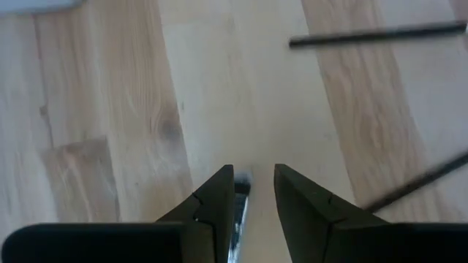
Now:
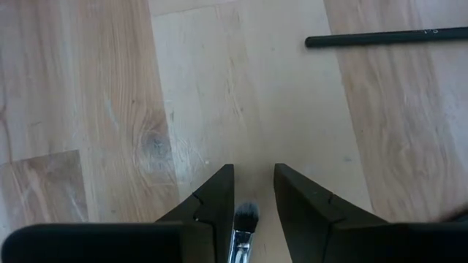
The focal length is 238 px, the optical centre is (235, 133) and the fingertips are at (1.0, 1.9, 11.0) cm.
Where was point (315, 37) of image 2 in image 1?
[297, 38]
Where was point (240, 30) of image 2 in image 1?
[236, 34]
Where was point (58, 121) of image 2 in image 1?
[89, 113]
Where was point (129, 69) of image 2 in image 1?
[145, 68]
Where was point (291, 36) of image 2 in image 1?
[276, 36]
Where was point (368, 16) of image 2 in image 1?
[339, 17]
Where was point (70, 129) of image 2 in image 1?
[99, 118]
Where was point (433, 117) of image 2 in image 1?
[396, 101]
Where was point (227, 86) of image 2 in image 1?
[226, 82]
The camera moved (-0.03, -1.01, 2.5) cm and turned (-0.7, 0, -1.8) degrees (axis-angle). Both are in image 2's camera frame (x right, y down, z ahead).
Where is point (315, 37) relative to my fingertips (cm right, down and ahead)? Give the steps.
Same point in image 1: (297, 38)
Lens distortion: small
Without the rotation = (297, 38) rotated by (0.7, 0, 1.8) degrees = (300, 37)
Parallax in x = 300 - 315 = -15 px
Pixels from centre = 300 - 235 = 65 px
Depth = (focal length * move right - pixels from centre * move ahead) / parallax = (238 * (-0.03) - 65 * 2.5) / (-15) = (-7.14 - 162.5) / (-15) = -169.64 / (-15) = 11.3 cm
Right of the camera = (x - centre x) * depth / focal length = (315 - 235) * 11.3 / 238 = 3.8 cm
Down from the camera = (y - centre y) * depth / focal length = (37 - 133) * 11.3 / 238 = -4.6 cm
From the fingertips = (right, down, depth) - fingertips = (3.8, -4.6, 11.3) - (1.0, 1.9, 11.0) = (2.8, -6.5, 0.3) cm
Between the fingers? no
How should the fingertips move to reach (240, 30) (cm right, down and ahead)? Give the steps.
Same point in image 1: (236, 34)
Lens distortion: small
Without the rotation = (236, 34) rotated by (0.7, 0, 1.8) degrees = (239, 31)
Parallax in x = 239 - 240 = -1 px, too small to triangulate
Estimated depth ≈ 11.7 cm
Right of the camera = (x - centre x) * depth / focal length = (240 - 235) * 11.7 / 238 = 0.2 cm
Down from the camera = (y - centre y) * depth / focal length = (30 - 133) * 11.7 / 238 = -5.1 cm
From the fingertips = (right, down, depth) - fingertips = (0.2, -5.1, 11.7) - (1.0, 1.9, 11.0) = (-0.8, -7.0, 0.7) cm
Between the fingers? no
